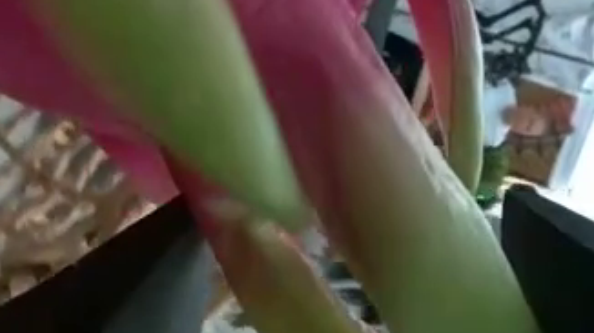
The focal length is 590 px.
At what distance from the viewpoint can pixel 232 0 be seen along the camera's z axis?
74mm

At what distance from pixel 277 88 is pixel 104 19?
2.2 cm

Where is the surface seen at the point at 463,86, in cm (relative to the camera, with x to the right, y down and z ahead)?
(3.1, -1.5, 10.8)

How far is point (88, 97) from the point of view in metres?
0.08

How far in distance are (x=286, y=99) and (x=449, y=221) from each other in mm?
26

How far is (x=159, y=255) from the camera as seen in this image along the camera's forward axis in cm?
8.0

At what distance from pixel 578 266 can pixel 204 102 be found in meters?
0.06

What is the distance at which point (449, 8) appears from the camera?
0.346 ft

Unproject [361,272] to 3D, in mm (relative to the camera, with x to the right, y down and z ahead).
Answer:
(9, 14, 79)

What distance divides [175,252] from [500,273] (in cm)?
4.4

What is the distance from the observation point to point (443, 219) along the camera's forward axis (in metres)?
0.08

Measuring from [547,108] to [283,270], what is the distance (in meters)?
4.07

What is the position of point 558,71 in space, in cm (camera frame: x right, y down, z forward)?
(170.3, -61.7, 375.2)

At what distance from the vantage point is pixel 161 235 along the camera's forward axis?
0.09 metres

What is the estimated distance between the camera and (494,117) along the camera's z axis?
361.2 cm

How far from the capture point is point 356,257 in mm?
78

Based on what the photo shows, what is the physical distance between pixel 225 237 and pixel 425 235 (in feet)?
0.09

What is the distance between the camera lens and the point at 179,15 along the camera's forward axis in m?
0.07
